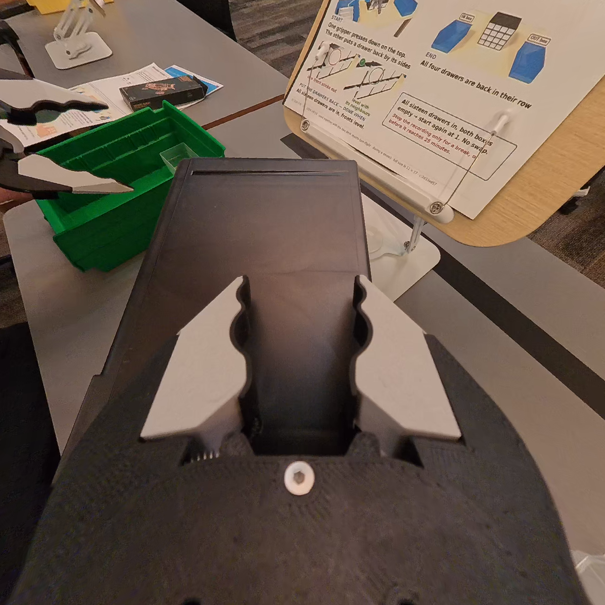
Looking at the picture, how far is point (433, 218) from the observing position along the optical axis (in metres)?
0.259

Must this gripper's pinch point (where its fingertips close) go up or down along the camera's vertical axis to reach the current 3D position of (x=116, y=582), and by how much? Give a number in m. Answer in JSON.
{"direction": "down", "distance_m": 0.056}

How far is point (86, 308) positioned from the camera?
405 millimetres

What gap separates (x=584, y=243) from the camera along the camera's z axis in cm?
125.9

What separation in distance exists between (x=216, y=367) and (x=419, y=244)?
17.59 inches

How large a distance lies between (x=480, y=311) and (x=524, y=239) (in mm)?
181

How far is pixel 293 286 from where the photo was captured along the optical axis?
6.30 inches

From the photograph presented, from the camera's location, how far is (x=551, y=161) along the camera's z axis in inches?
8.41

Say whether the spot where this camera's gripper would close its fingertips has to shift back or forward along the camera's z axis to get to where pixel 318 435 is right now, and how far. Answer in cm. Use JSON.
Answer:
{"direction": "back", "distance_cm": 3.2}

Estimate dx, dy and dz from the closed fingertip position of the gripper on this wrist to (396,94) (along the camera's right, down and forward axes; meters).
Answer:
(0.099, -0.206, 0.117)

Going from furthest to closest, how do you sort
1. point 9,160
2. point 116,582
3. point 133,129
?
1. point 133,129
2. point 9,160
3. point 116,582

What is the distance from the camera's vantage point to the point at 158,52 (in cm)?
80.6

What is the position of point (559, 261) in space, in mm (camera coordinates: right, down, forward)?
(429, -68, 423)

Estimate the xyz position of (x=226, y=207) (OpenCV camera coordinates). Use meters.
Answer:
(-0.059, -0.073, 0.196)

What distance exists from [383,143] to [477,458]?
310mm

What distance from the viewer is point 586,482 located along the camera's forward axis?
288mm

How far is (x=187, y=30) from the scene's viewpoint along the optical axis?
87.4 centimetres

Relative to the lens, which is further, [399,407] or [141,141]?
[141,141]

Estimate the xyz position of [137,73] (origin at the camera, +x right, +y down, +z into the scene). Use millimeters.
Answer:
(-481, -669, 740)

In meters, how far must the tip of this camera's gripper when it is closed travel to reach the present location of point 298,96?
0.307

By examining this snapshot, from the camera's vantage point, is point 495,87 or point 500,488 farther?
point 495,87

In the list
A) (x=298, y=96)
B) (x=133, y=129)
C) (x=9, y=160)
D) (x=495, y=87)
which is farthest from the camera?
(x=133, y=129)

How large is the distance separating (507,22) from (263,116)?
554 mm

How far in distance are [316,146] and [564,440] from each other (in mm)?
473

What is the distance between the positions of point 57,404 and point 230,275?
0.364m

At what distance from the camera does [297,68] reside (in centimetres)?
32.8
